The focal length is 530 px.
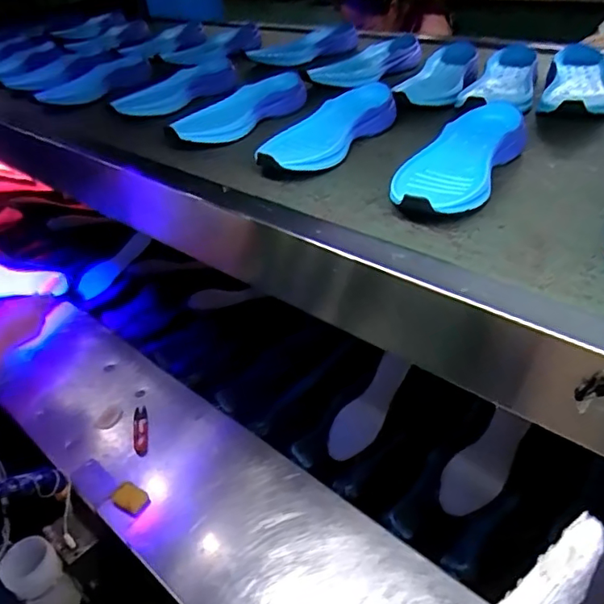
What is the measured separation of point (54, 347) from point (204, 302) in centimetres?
36.7

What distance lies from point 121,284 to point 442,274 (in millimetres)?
1046

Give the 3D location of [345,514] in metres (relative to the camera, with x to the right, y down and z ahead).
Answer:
(0.061, 0.297, 0.741)

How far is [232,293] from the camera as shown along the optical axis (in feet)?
3.634

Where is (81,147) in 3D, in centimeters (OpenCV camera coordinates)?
(-33.4, -23.5, 80.2)

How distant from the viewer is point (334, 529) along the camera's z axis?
0.724m

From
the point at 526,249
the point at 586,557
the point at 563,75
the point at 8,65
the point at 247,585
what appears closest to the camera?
the point at 586,557

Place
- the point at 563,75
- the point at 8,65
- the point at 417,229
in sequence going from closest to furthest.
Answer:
the point at 417,229
the point at 563,75
the point at 8,65

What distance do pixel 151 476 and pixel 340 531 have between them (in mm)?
315

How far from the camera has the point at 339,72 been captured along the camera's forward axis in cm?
94.0

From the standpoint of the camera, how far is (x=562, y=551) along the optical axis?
0.283 metres

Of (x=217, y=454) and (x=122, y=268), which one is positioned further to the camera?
(x=122, y=268)

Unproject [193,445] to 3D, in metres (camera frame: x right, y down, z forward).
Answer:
(-0.179, 0.236, 0.869)

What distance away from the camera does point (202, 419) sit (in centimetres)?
90.5

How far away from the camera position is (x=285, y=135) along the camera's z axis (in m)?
0.698

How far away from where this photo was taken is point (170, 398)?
3.134 feet

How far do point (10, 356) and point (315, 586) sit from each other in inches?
32.54

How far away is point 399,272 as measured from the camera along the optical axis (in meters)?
0.444

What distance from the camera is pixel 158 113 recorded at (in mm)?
877

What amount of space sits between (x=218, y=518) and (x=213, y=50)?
979mm

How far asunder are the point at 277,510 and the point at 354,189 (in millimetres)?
464

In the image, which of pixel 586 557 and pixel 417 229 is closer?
pixel 586 557

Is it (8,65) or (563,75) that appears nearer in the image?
(563,75)
